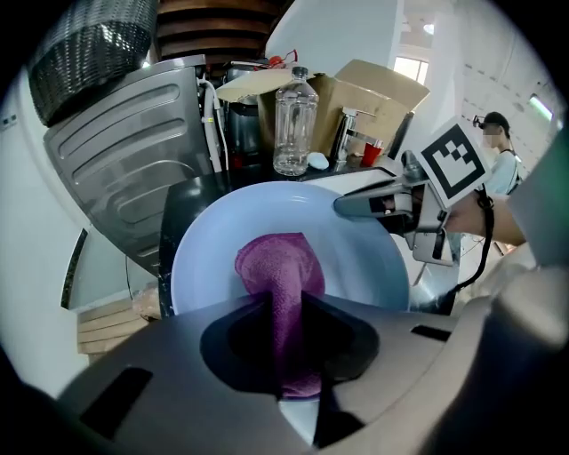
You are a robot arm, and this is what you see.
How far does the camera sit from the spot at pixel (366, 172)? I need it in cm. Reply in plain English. The camera depth at the spot at pixel (366, 172) is 41.8 centimetres.
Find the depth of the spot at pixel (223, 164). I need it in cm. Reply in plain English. From where the picture was taken, the spot at pixel (223, 164) is about 43.4 centimetres away.
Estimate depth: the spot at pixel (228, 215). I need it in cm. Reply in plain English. The spot at pixel (228, 215) appears at a camera distance of 17.6 centimetres.
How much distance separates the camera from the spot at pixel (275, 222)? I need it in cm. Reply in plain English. From where the picture was taken, the spot at pixel (275, 222) is about 20.6 centimetres away.
